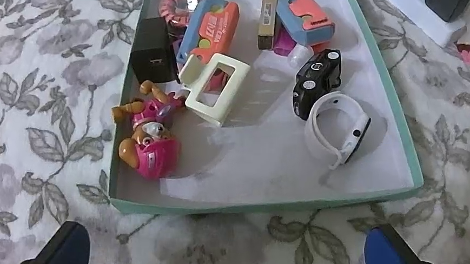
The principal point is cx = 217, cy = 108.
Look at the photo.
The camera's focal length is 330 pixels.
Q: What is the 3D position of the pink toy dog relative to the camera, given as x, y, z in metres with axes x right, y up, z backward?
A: (-0.049, -0.012, -0.223)
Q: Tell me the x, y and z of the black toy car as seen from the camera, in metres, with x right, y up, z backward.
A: (0.075, 0.036, -0.260)
